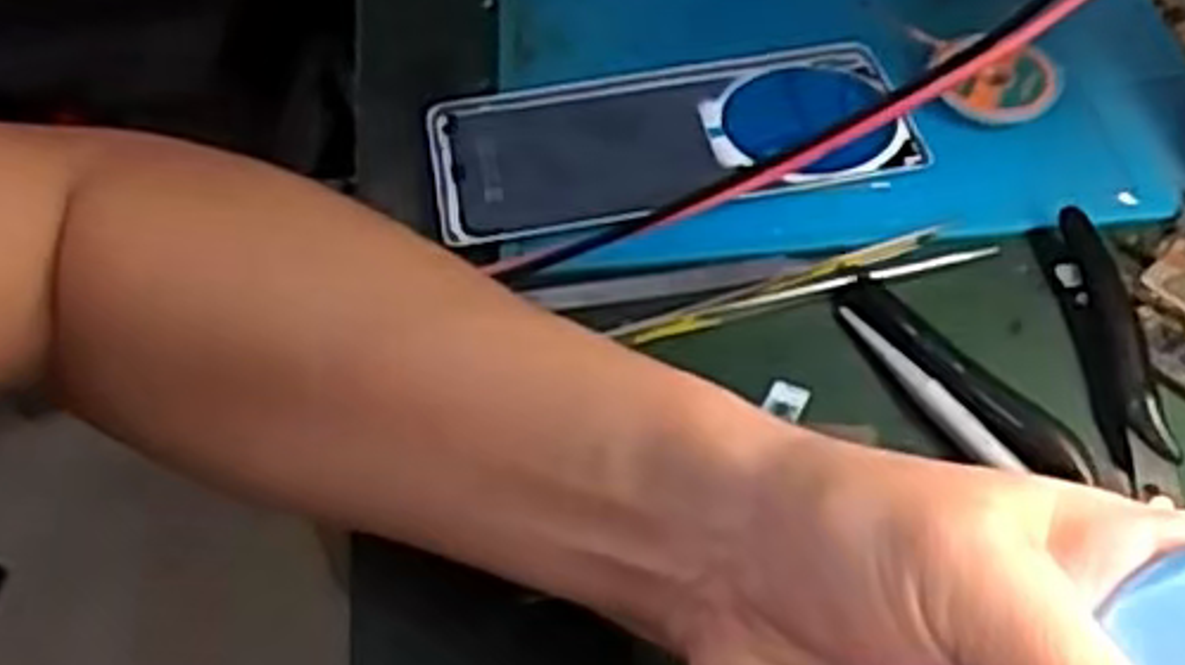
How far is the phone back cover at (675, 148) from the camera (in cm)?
48.4
